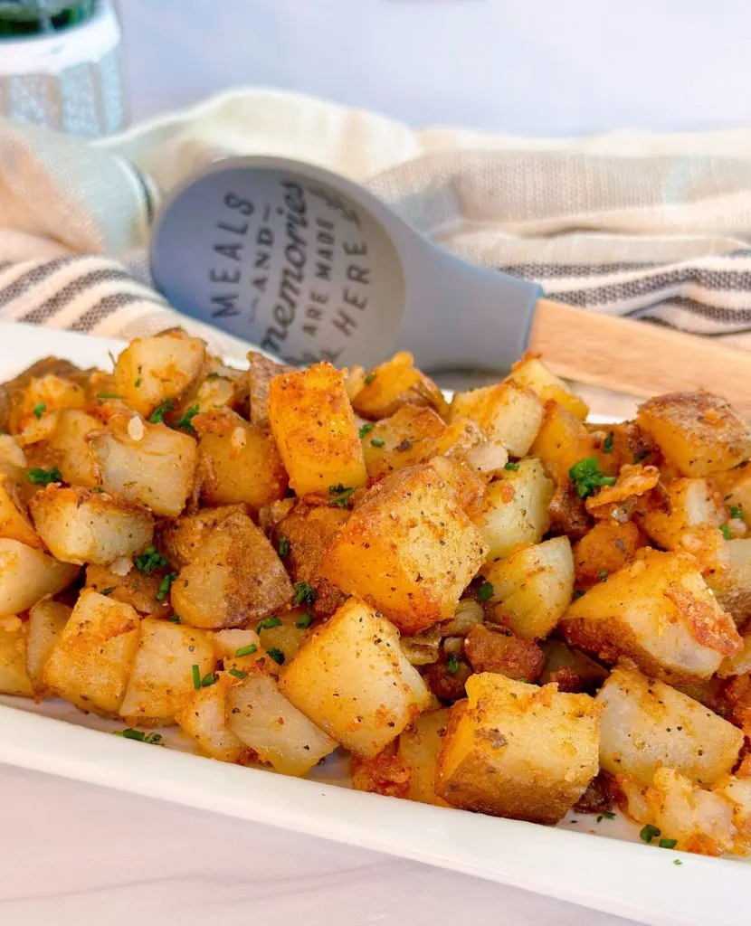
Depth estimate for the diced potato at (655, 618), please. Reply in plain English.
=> The camera sees the diced potato at (655, 618) at a depth of 27.9 centimeters.
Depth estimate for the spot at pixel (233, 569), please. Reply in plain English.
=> The camera sees the spot at pixel (233, 569) at a depth of 29.4 centimeters.
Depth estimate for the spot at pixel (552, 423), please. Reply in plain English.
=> The camera sees the spot at pixel (552, 423) at a depth of 31.7 centimeters.
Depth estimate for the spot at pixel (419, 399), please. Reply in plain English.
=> The camera sees the spot at pixel (419, 399) at a depth of 32.7 centimeters.
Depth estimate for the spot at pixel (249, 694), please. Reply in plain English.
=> The camera sees the spot at pixel (249, 694) at a depth of 27.9 centimeters.
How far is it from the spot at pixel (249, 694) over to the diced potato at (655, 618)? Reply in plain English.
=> The diced potato at (655, 618) lies at a distance from the spot at pixel (249, 694) of about 7.1 centimeters.
